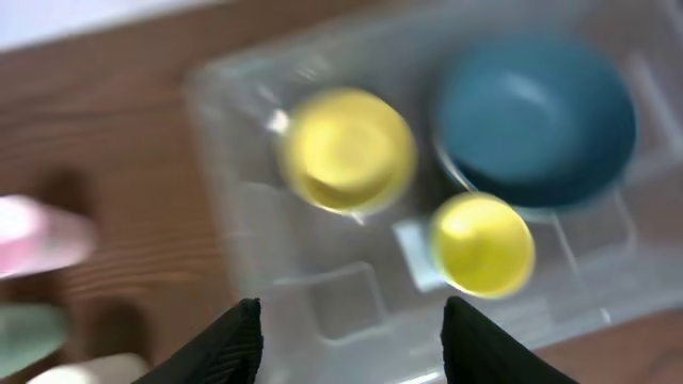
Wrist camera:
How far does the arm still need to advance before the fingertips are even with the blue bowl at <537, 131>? Something like 27.7cm.
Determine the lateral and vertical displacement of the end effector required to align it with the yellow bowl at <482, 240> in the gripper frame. Shift 12.0cm to the right and 9.6cm down.
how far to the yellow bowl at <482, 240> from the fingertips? It's 23.6cm.
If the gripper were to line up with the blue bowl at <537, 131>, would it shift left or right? Right for the blue bowl at <537, 131>.
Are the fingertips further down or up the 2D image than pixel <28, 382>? In the 2D image, the fingertips appear further up.
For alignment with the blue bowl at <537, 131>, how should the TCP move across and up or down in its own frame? The gripper should go 19.9cm to the right and 2.7cm down.
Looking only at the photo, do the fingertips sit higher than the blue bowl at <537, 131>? No.
